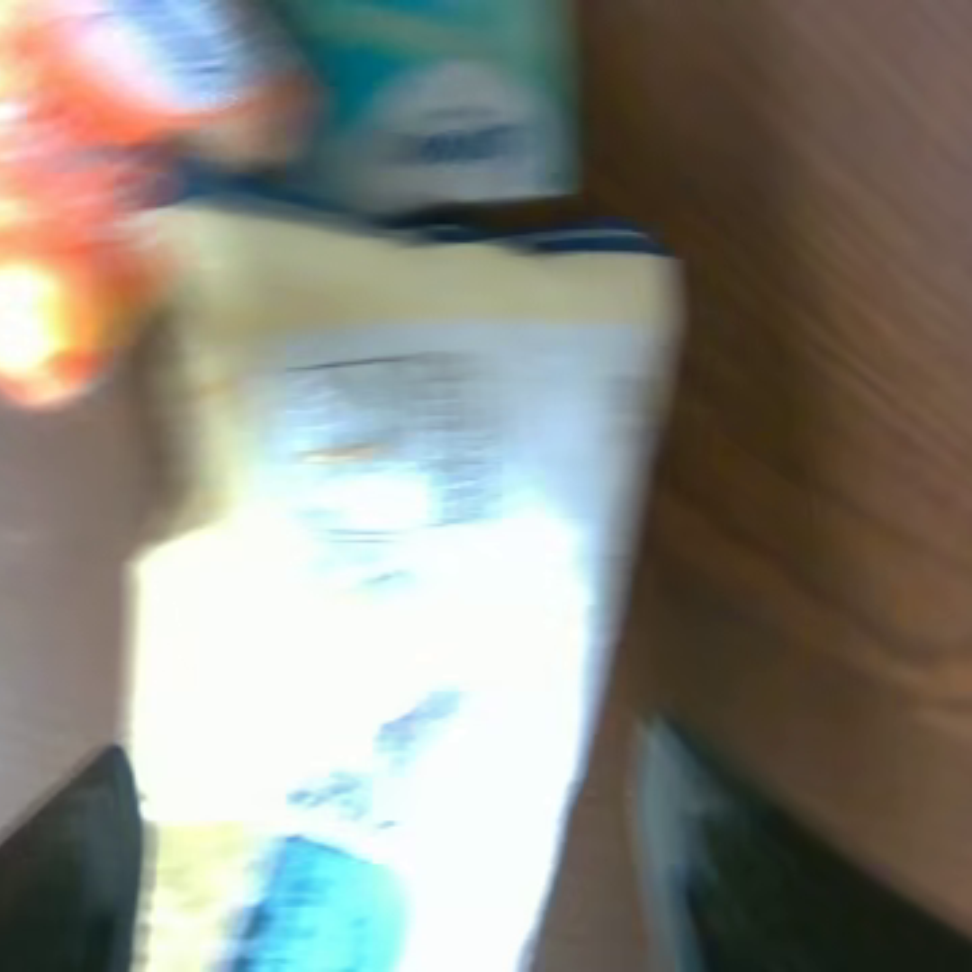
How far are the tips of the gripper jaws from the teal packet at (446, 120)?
Around 12.4 centimeters, I'd say.
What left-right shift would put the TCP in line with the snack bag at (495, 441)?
Close to 2.2 centimeters right.
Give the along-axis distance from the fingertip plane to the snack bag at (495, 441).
About 6.5 centimeters, forward only.
